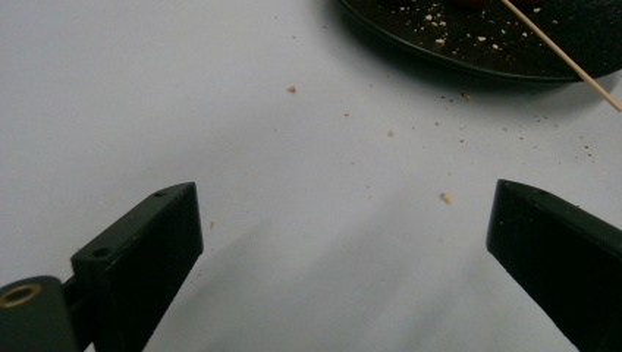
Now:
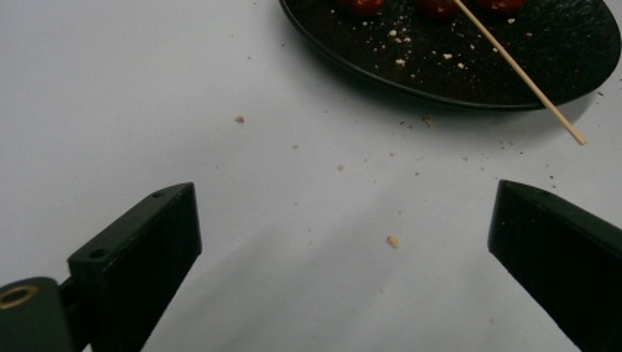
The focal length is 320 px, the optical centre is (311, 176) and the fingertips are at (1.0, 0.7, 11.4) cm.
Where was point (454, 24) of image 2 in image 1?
[483, 12]
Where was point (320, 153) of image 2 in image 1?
[370, 121]
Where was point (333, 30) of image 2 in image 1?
[375, 12]
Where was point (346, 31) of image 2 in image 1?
[387, 14]
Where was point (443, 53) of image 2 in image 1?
[477, 36]
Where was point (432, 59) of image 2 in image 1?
[467, 41]
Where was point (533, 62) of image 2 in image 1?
[562, 45]
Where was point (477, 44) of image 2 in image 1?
[507, 30]
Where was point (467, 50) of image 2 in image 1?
[499, 34]
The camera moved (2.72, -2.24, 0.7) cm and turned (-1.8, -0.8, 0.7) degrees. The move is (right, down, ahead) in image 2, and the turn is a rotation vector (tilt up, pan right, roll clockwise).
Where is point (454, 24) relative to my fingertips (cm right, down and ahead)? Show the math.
Match in image 1: (483, 12)
Lens distortion: small
Without the rotation = (483, 12) rotated by (1.8, 0.8, -0.7) degrees = (490, -4)
Disparity in x = 490 - 454 = 36 px
Pixels from centre = 490 - 311 = 179 px
Depth = (focal length * move right - pixels from centre * move ahead) / disparity = (320 * 2.72 - 179 * 0.7) / 36 = (870.4 - 125.3) / 36 = 745.1 / 36 = 20.7 cm
Right of the camera: about 9.3 cm
Down from the camera: about -10.0 cm
From the fingertips = (right, down, depth) - fingertips = (9.3, -10.0, 20.7) - (1.0, 0.7, 11.4) = (8.3, -10.7, 9.3) cm
Would the fingertips close on that exact spot? no
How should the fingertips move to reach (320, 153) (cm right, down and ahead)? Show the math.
Match in image 1: (370, 121)
Lens distortion: small
Without the rotation = (370, 121) rotated by (1.8, 0.8, -0.7) degrees = (374, 110)
Disparity in x = 374 - 320 = 54 px
Pixels from centre = 374 - 311 = 63 px
Depth = (focal length * move right - pixels from centre * move ahead) / disparity = (320 * 2.72 - 63 * 0.7) / 54 = (870.4 - 44.1) / 54 = 826.3 / 54 = 15.3 cm
Right of the camera = (x - centre x) * depth / focal length = (320 - 311) * 15.3 / 320 = 0.4 cm
Down from the camera = (y - centre y) * depth / focal length = (153 - 176) * 15.3 / 320 = -1.1 cm
From the fingertips = (right, down, depth) - fingertips = (0.4, -1.1, 15.3) - (1.0, 0.7, 11.4) = (-0.6, -1.8, 3.9) cm
Would the fingertips close on that exact spot? no
